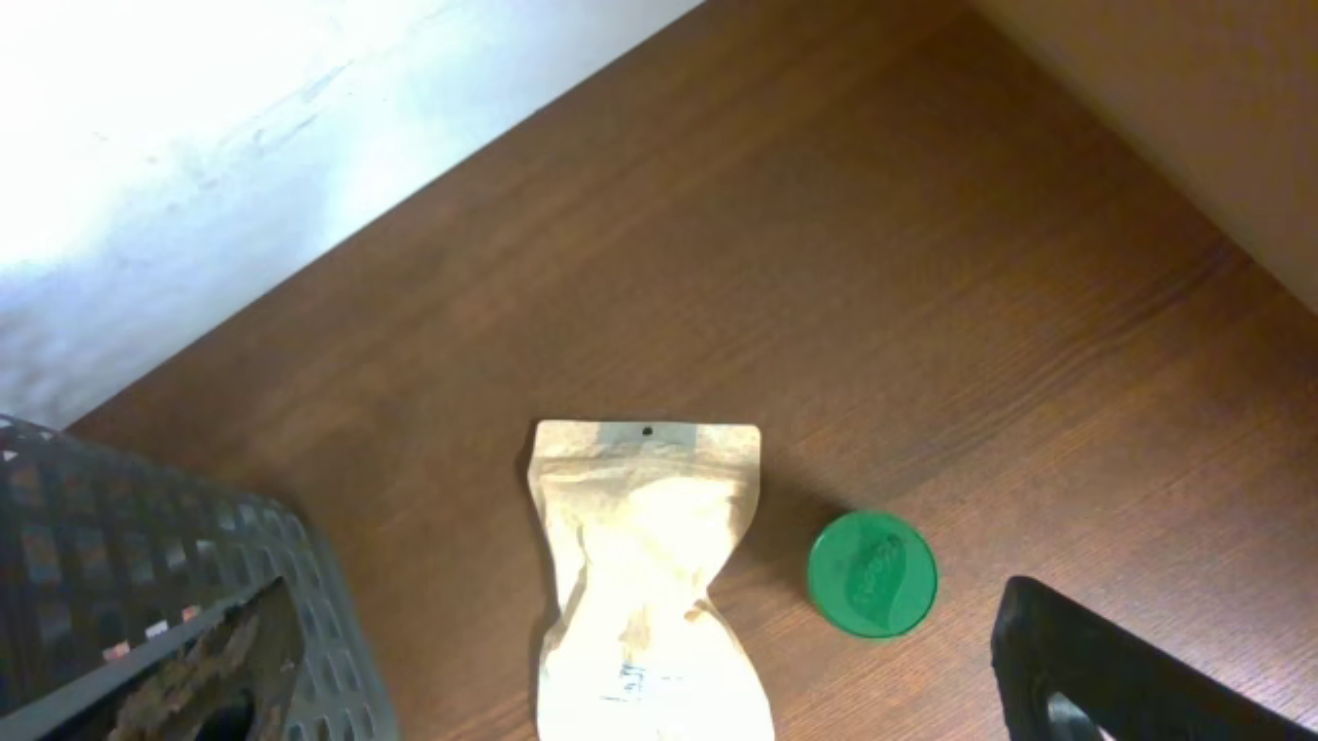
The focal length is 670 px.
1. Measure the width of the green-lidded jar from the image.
0.065 meters.
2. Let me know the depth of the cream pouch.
0.409 meters.
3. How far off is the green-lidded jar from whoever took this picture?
0.347 meters.
